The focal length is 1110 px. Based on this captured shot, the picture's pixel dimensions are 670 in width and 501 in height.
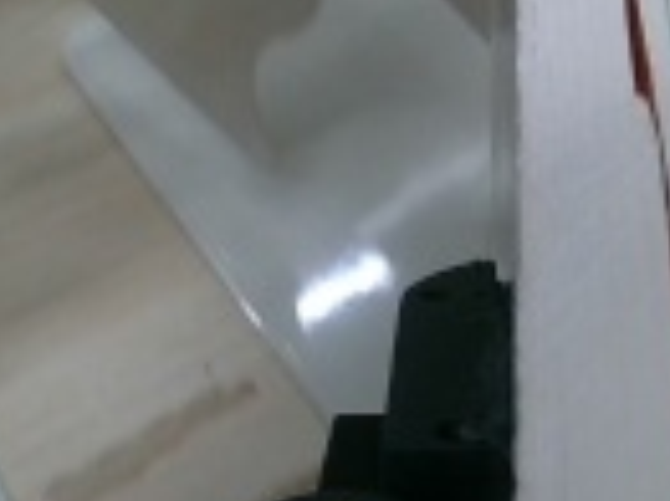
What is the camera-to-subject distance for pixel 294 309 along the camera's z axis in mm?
238

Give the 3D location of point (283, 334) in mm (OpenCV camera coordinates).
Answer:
(-10, 18, 236)

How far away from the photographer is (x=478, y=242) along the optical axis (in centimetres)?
24.2

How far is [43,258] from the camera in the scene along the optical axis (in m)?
0.249

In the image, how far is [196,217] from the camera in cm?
25.0

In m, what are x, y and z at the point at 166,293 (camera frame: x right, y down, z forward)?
(-0.035, 0.009, 0.243)

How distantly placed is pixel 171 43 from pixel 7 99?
6.1 centimetres

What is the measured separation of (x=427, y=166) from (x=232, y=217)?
0.146ft

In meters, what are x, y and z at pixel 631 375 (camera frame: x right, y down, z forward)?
(0.017, 0.007, 0.062)

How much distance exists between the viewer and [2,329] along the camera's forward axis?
24.2 centimetres

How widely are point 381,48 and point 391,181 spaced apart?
37 mm

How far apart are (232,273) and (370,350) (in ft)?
0.114

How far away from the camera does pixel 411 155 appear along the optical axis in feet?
0.832

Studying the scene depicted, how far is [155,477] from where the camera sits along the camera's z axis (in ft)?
0.735

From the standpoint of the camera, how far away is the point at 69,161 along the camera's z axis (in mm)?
261

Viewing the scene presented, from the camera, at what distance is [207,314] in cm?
24.0
